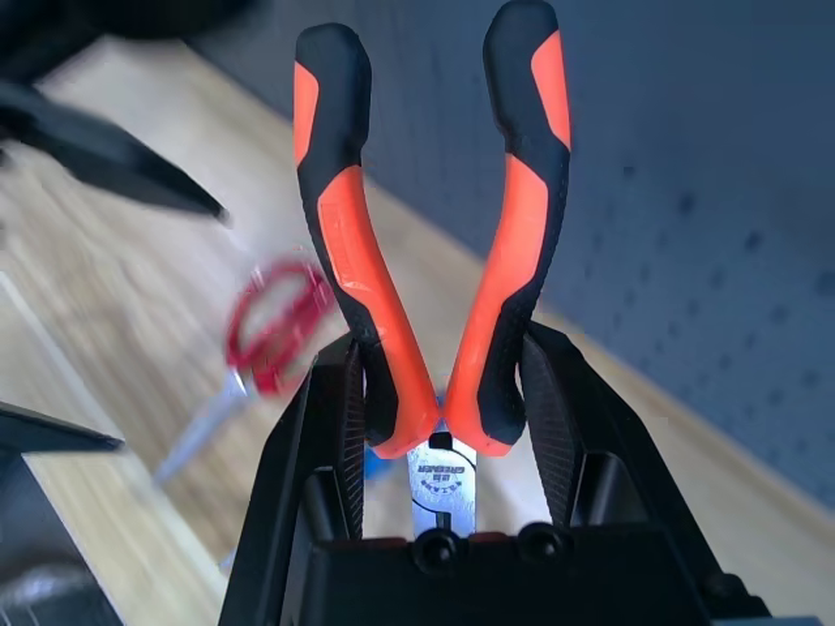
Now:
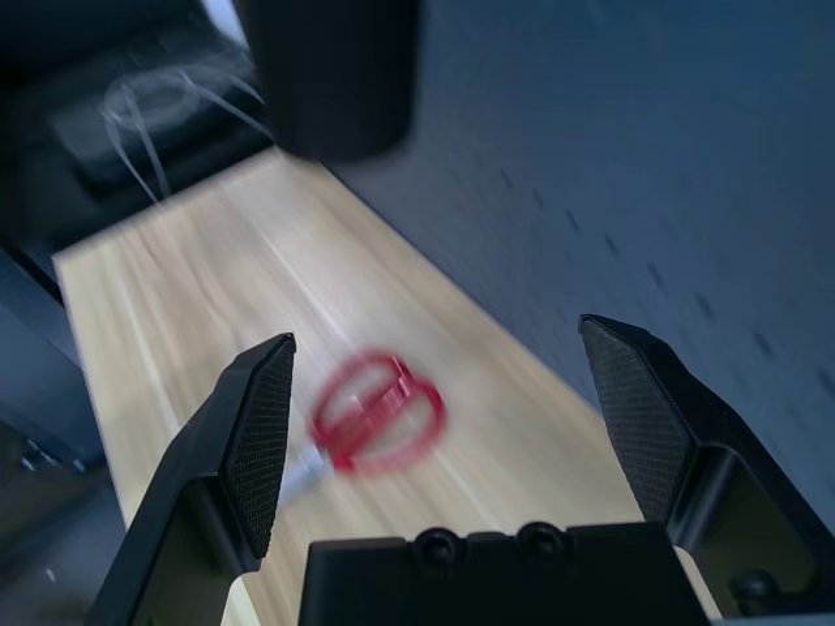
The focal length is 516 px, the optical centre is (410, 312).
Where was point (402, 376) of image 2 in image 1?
[320, 283]
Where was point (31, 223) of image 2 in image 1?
out of view
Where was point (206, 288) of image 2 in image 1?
[77, 217]
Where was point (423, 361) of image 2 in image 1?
hidden
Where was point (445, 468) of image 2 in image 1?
hidden
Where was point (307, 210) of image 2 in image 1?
[179, 107]
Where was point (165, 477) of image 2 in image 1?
on the gripper
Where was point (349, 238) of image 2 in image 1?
[233, 134]
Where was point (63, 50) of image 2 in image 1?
out of view
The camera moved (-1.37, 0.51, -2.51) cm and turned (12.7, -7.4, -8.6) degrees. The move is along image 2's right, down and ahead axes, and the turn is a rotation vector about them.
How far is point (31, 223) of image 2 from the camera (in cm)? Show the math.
In image 1: out of view, so can't triangulate
Depth by eye ≈ 67.0 cm
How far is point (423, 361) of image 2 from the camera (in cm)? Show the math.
In image 1: hidden, so can't triangulate
Depth by eye ≈ 37.6 cm
